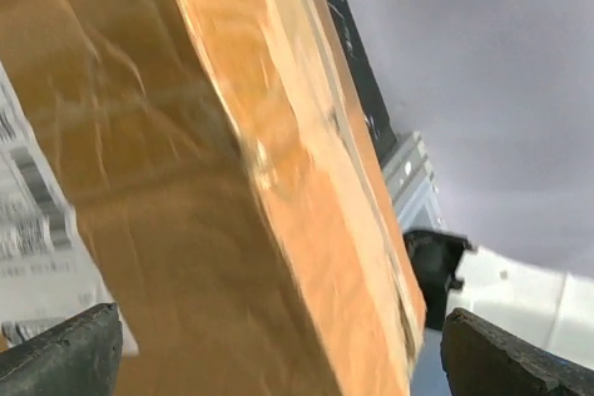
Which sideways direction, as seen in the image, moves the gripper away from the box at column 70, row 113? Right
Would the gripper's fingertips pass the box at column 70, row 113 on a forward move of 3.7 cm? No
